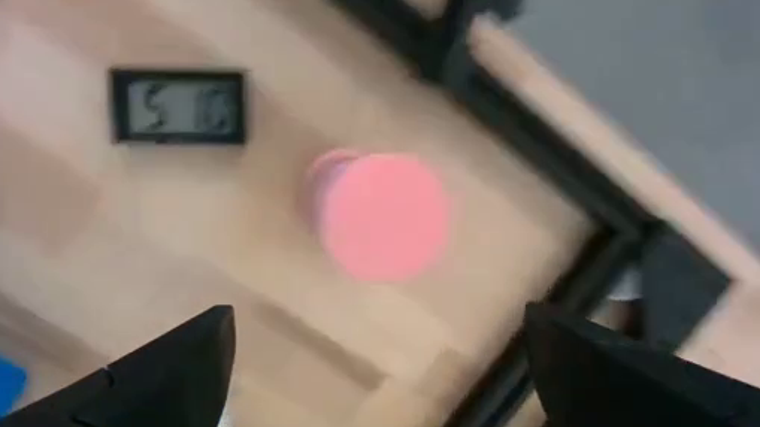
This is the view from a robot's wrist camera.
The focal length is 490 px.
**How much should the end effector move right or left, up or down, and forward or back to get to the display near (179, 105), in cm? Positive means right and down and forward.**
-8.8, -3.8, 14.1

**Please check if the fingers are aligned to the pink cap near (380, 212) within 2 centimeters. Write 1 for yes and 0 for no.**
1

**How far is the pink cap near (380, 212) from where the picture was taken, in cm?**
16.2

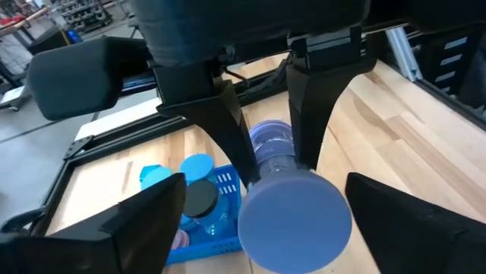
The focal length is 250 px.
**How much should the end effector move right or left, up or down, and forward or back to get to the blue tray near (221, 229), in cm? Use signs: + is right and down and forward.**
-4.0, 15.4, 15.2

